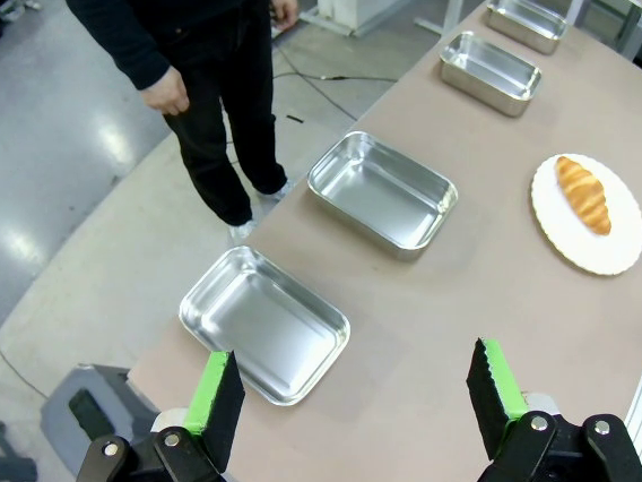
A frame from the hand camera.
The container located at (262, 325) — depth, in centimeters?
Somewhere near 51.3 centimeters.
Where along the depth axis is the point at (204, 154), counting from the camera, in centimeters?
Approximately 112.9 centimeters.
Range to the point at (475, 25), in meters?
I'd say 0.794 meters.
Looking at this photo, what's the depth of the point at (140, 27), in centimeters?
Somewhere near 62.3 centimeters.
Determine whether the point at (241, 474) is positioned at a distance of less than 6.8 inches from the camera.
no
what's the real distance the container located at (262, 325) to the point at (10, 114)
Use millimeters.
Estimated: 2697 millimeters.
